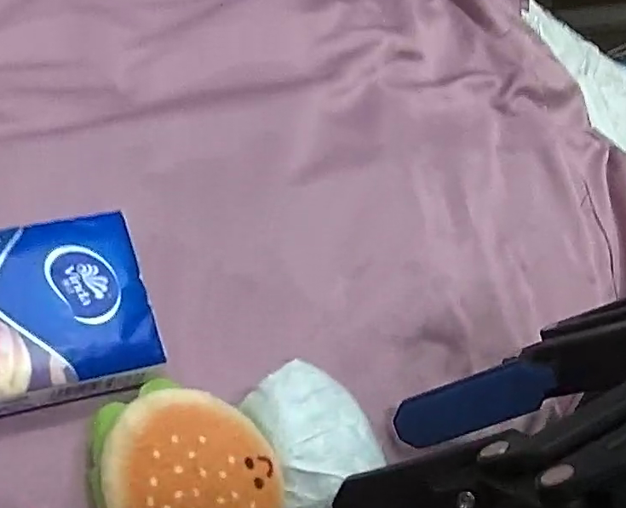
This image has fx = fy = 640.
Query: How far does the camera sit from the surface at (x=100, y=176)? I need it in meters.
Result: About 0.22 m.
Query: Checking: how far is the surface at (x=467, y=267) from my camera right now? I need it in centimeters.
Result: About 31 cm.
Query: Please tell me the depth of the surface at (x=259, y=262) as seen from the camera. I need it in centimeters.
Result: About 24 cm.
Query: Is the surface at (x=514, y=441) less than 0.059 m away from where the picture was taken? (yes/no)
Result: No.
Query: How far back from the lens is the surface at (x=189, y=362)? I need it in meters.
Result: About 0.20 m.
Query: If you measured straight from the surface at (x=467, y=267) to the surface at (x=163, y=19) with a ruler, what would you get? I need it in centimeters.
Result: About 19 cm.
